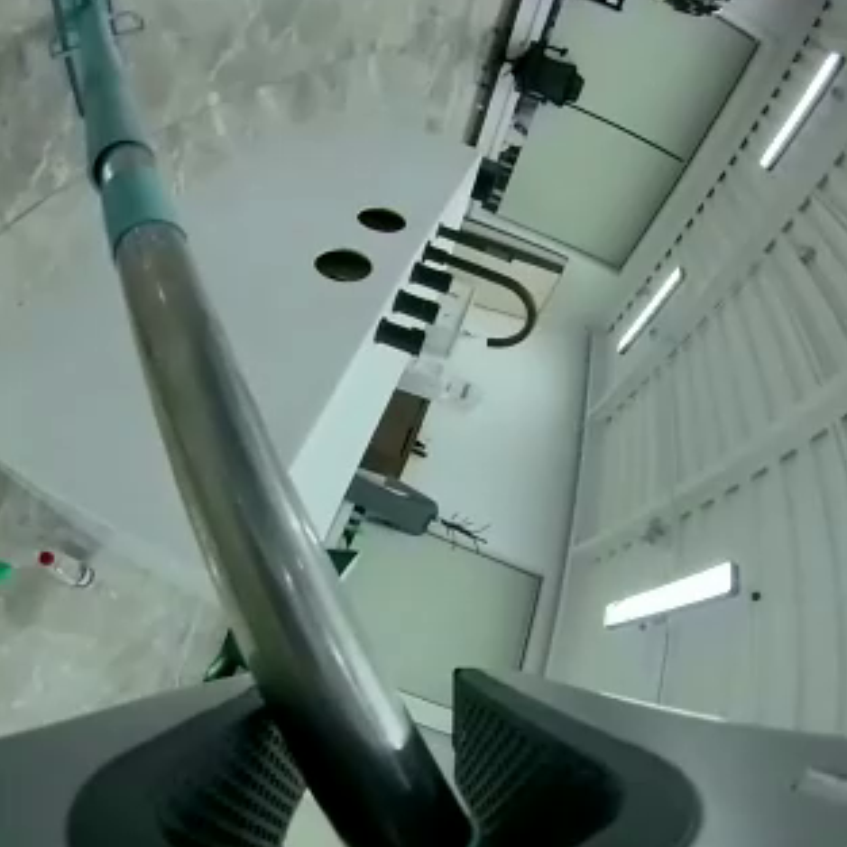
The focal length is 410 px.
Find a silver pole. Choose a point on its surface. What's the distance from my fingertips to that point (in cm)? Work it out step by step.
Where the fingertips would meet: at (406, 666), depth: about 11.0 cm
Silver pole: at (388, 802), depth: about 8.0 cm
Ahead = object depth - fingertip depth = 8.0 - 11.0 = -3.0 cm
Right of the fingertips: about -0.6 cm
Down from the fingertips: about 2.1 cm
Total distance = sqrt(ahead^2 + right^2 + down^2) = sqrt((-3.0)^2 + (-0.6)^2 + 2.1^2) = 3.7 cm
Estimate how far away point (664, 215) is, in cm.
406.1
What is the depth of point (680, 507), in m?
2.727
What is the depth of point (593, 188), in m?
4.297
